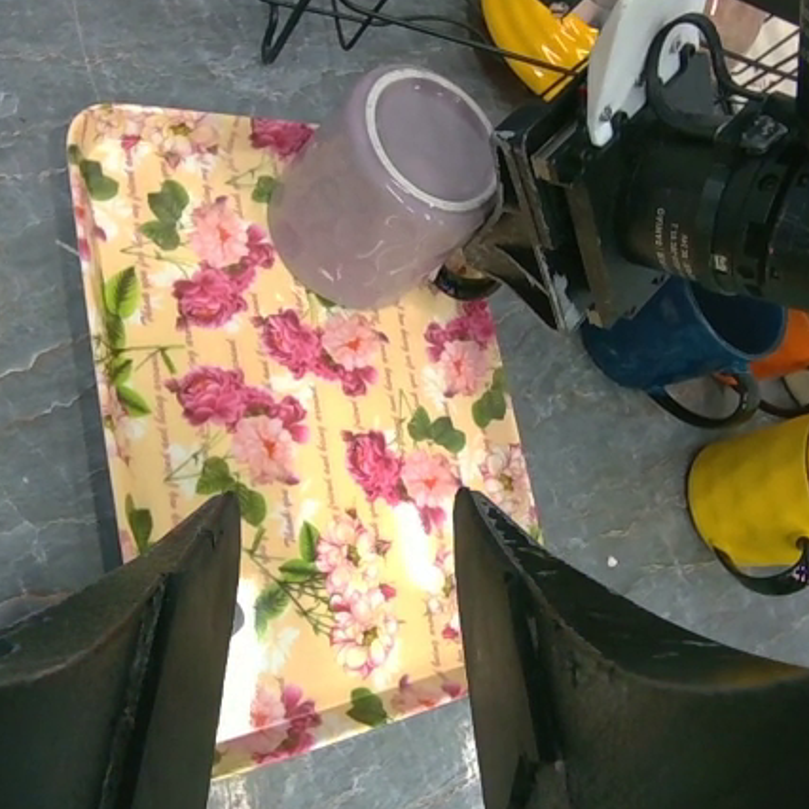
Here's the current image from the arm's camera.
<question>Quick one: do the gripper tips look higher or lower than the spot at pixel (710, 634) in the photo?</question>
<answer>Higher</answer>
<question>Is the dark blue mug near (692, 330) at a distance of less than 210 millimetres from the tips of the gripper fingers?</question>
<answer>No</answer>
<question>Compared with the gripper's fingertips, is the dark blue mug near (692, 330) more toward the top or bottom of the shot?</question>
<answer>Top</answer>
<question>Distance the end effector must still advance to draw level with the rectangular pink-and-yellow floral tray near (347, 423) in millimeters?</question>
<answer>150</answer>
